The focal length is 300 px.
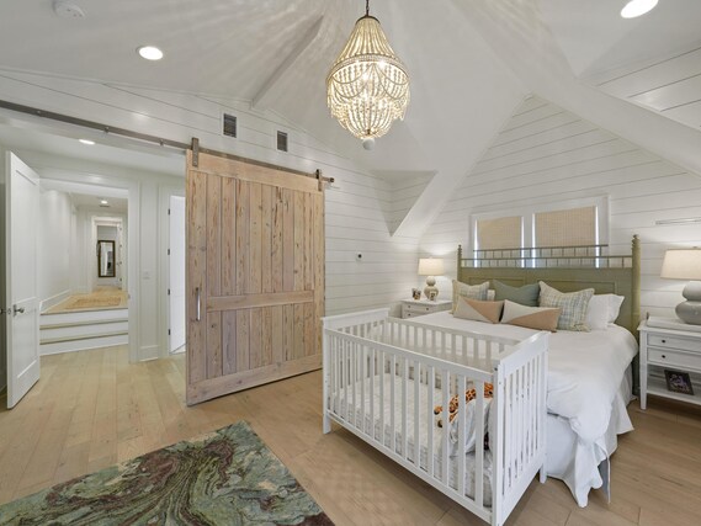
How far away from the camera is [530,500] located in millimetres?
1593

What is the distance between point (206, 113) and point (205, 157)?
42cm

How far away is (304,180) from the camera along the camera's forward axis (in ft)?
11.3

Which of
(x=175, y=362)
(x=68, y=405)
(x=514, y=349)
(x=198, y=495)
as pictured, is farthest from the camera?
(x=175, y=362)

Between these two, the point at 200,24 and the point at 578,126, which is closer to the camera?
the point at 200,24

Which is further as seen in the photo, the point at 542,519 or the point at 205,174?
the point at 205,174

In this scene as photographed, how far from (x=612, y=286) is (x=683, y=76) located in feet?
5.96

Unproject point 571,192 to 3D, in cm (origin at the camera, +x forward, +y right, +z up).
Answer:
(319, 234, 75)

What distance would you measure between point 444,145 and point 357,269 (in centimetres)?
183

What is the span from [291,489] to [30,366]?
9.96 ft

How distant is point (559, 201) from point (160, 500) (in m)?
4.13

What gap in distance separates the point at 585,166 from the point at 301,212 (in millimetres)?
3002

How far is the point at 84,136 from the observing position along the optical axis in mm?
2319

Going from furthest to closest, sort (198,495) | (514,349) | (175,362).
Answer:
1. (175,362)
2. (198,495)
3. (514,349)

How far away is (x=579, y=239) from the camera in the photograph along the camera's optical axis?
315 cm

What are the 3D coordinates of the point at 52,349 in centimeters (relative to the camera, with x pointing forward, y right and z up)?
(407, -392, -113)

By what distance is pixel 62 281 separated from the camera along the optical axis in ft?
18.4

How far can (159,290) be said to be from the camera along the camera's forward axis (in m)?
4.04

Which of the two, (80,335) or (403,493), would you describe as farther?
(80,335)

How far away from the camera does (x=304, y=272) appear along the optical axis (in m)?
3.47

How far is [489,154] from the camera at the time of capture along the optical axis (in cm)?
378

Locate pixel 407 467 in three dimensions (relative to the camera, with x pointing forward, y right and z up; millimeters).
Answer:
(1644, 308, -1103)

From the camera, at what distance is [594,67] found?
1970 mm
